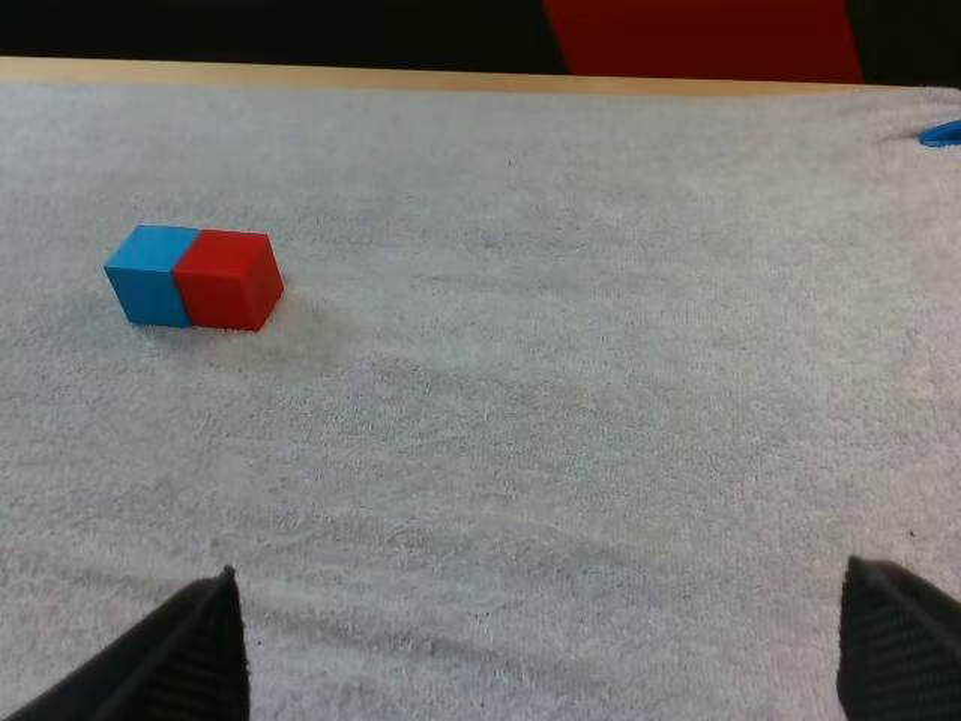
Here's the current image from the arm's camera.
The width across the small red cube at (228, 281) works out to 0.057 m.
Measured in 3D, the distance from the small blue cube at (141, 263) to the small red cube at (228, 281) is 0.050 m.
